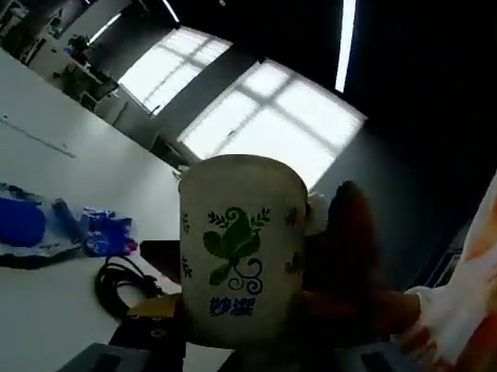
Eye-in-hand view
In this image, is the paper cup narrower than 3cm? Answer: Nope.
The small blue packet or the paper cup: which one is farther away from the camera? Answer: The small blue packet.
